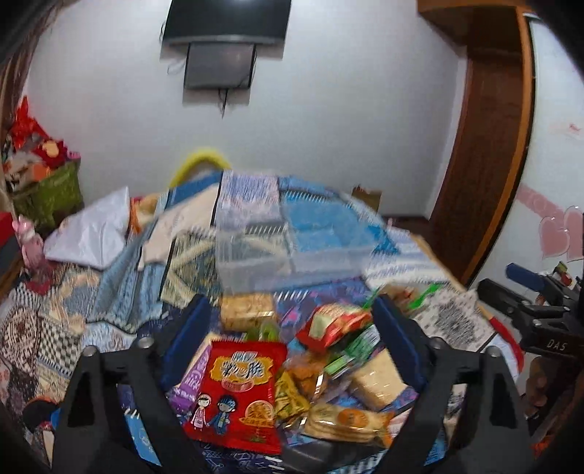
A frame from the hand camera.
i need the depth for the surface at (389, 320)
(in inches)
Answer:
3.5 in or so.
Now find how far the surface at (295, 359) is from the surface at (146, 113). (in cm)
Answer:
Straight line: 147.8 cm.
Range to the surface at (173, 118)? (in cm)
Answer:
Close to 108.6 cm.
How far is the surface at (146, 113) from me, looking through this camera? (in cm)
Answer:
Around 100.5 cm.
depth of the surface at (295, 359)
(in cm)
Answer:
Approximately 23.9 cm.
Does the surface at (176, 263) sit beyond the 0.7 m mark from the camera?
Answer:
No
